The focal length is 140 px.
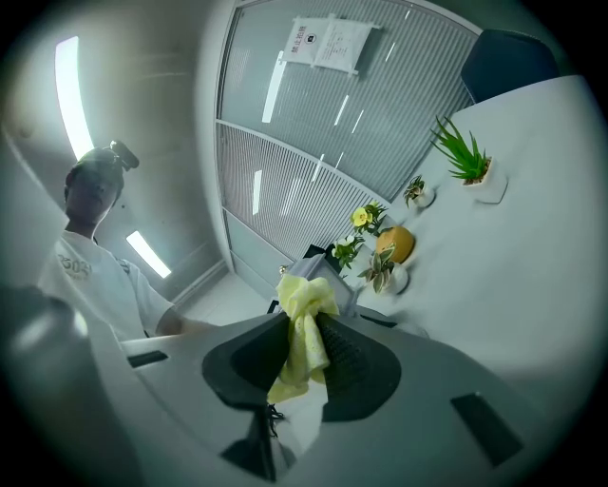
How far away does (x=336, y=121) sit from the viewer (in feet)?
2.105

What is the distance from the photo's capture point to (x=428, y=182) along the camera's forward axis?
1.171 feet

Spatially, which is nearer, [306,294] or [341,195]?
[306,294]

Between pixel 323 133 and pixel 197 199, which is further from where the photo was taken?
pixel 197 199

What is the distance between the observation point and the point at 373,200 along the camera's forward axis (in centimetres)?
78.3

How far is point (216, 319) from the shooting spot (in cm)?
273.8

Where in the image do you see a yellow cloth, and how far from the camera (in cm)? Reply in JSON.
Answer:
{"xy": [301, 329], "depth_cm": 9.6}

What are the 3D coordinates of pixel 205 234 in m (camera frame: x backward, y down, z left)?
(-2.691, -0.158, 2.026)

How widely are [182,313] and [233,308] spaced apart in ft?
4.126

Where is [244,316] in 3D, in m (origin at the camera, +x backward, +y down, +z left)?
(-2.933, 1.699, 1.304)

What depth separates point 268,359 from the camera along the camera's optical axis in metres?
0.077

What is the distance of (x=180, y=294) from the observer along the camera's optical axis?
8.555 feet

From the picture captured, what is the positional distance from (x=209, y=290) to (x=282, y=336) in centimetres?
387.7

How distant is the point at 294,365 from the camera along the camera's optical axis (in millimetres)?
89

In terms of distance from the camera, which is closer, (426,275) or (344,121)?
(426,275)

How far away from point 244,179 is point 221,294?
2.926 meters

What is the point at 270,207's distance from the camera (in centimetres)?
134.7

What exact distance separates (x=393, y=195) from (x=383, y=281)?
0.715 m
